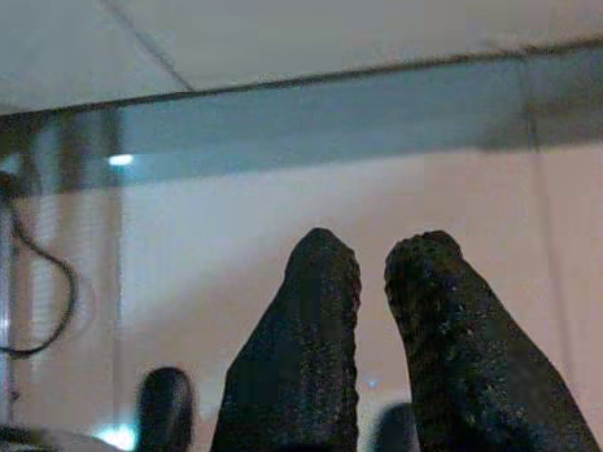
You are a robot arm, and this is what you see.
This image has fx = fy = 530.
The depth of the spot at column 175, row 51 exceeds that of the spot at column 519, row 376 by 49.8 cm.
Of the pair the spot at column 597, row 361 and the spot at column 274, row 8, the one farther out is the spot at column 597, row 361.
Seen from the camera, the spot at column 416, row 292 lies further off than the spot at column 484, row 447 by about 2.5 cm.
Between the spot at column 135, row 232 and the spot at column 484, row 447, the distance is 69.8 cm.
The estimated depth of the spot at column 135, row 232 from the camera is 71.4 cm.
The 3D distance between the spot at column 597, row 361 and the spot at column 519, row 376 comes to 60.3 cm.
